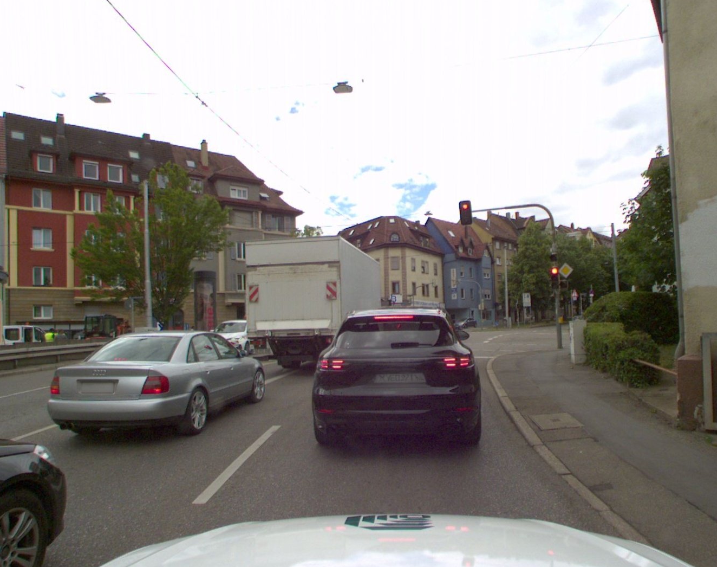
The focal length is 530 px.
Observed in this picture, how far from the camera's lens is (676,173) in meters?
6.34

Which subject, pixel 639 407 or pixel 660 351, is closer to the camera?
pixel 639 407

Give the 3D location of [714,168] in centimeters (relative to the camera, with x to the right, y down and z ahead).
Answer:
(421, -133, 611)

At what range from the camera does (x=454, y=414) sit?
551 cm

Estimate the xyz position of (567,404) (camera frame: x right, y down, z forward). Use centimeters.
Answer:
(314, 180, 766)

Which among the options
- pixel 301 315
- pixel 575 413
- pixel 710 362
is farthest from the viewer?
pixel 301 315

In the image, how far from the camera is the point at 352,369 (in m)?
5.67

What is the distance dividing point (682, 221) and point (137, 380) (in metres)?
6.83

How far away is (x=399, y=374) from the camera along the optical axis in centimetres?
558

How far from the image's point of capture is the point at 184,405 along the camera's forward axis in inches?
265

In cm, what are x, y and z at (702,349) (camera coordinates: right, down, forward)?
(398, 76, 585)

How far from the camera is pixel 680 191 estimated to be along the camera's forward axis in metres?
6.30

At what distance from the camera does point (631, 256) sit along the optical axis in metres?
17.6

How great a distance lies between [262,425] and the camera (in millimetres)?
7424

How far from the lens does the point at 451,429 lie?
5663mm

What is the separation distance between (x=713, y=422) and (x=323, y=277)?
30.5ft

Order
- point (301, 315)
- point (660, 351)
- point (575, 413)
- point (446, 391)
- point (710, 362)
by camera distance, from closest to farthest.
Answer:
point (446, 391) < point (710, 362) < point (575, 413) < point (660, 351) < point (301, 315)

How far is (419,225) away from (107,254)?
55625mm

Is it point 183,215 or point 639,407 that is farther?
point 183,215

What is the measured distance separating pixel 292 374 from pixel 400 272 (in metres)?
56.1

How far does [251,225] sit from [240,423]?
50.3 meters

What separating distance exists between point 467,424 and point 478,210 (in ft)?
59.4

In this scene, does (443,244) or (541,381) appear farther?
(443,244)
